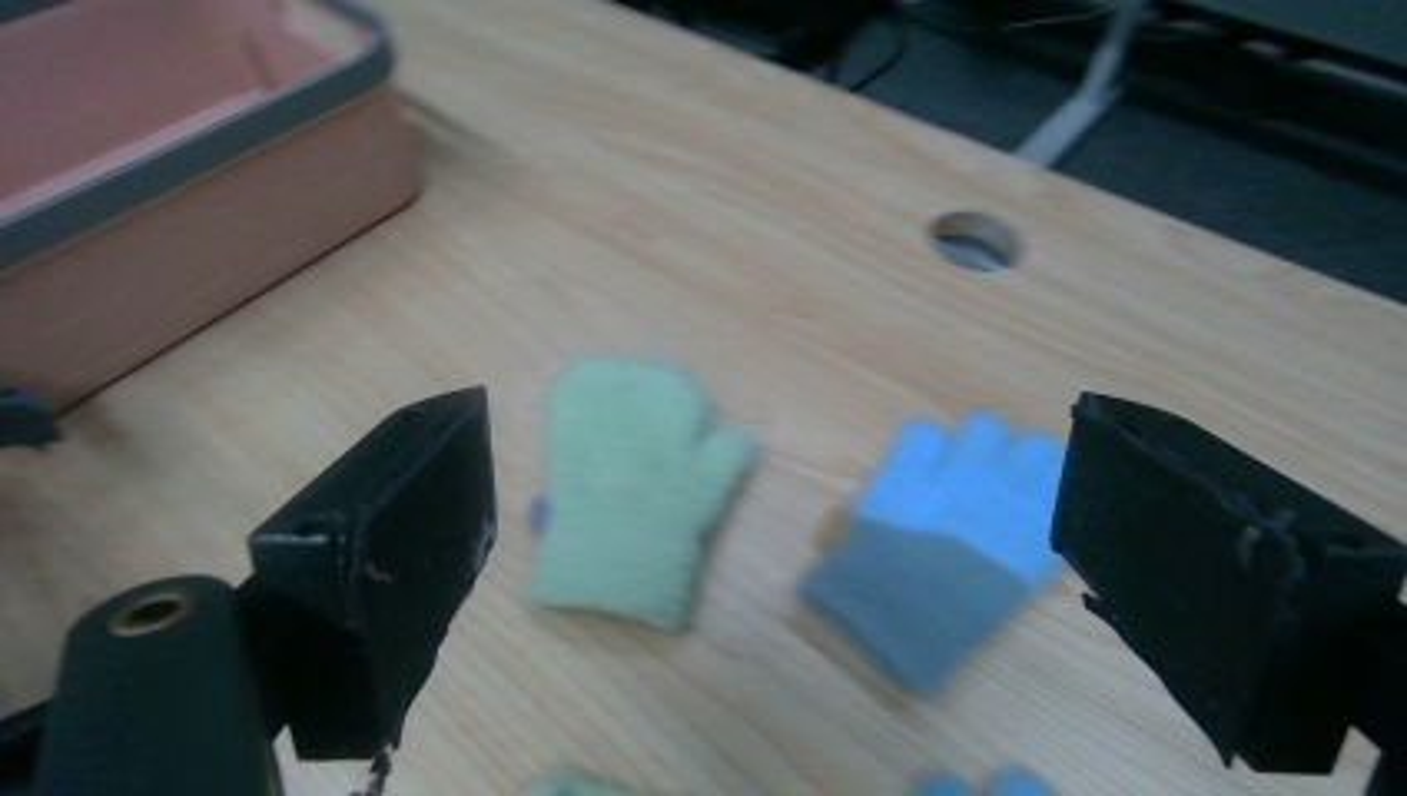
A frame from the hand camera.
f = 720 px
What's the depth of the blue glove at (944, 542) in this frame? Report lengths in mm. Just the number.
268
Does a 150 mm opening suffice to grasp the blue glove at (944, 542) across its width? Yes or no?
Yes
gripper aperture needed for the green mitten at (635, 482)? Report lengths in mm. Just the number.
73
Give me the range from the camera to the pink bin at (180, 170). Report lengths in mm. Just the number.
294
